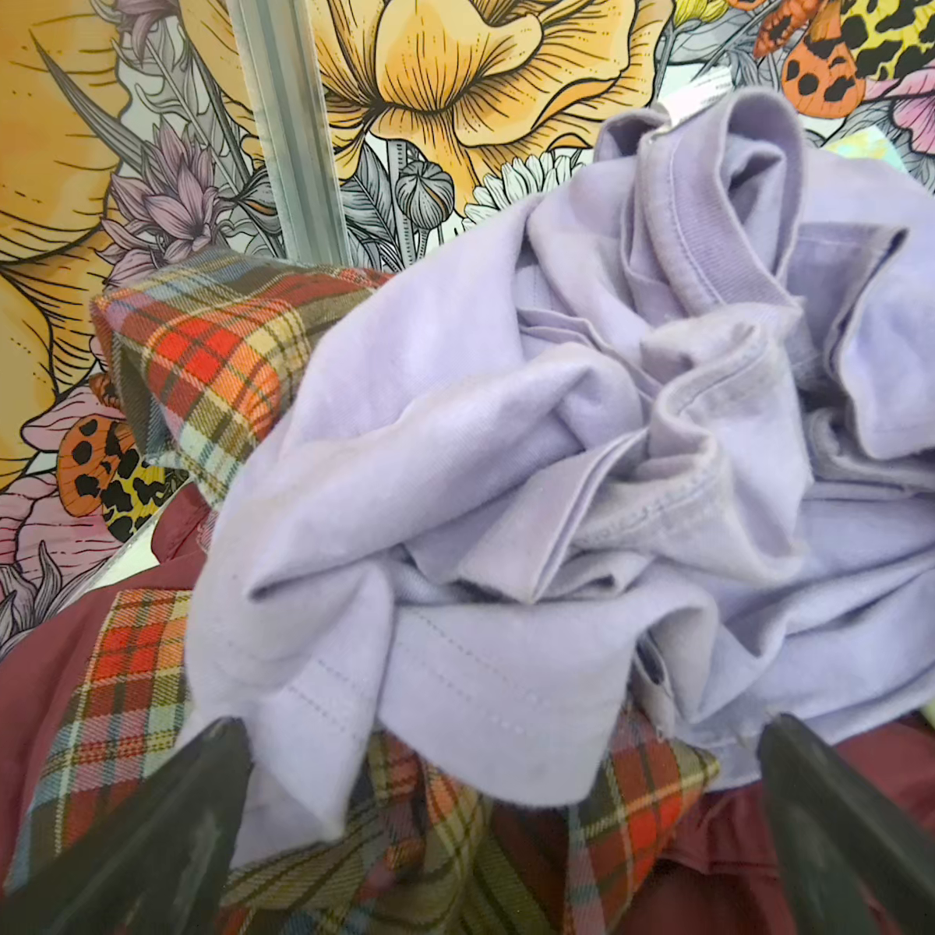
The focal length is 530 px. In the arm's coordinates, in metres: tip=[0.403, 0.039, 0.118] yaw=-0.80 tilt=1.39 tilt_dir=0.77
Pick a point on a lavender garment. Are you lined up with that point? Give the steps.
Lavender garment: pixel (673, 449)
Where the gripper would land, going straight down: (502, 757)
Error right in the picture: about 0.036 m
Error up in the picture: about 0.042 m
Picture right, in the arm's axes = (cos(yaw), sin(yaw)) = (cos(-0.80), sin(-0.80)) = (0.697, -0.717)
Picture up, in the arm's axes = (-sin(yaw), cos(yaw)) = (0.717, 0.697)
Move = error right * picture right + error up * picture up = 0.036 * (0.697, -0.717) + 0.042 * (0.717, 0.697) = (0.055, 0.003) m
Target = tip + move = (0.403, 0.039) + (0.055, 0.003) = (0.458, 0.042) m
Length of the move = sqrt(0.055^2 + 0.003^2) = 0.055 m
Lined up (within 0.02 m)? 0.055 >= 0.02, so no
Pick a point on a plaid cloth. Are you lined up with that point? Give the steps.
Plaid cloth: pixel (210, 333)
Where the gripper would land, going straight down: (502, 757)
Error right in the picture: about -0.084 m
Error up in the picture: about 0.100 m
Picture right, in the arm's axes = (cos(yaw), sin(yaw)) = (cos(-0.80), sin(-0.80)) = (0.697, -0.717)
Picture up, in the arm's axes = (-sin(yaw), cos(yaw)) = (0.717, 0.697)
Move = error right * picture right + error up * picture up = -0.084 * (0.697, -0.717) + 0.100 * (0.717, 0.697) = (0.013, 0.130) m
Target = tip + move = (0.403, 0.039) + (0.013, 0.130) = (0.416, 0.169) m
Length of the move = sqrt(0.013^2 + 0.130^2) = 0.131 m
Lined up (within 0.02 m)? 0.131 >= 0.02, so no
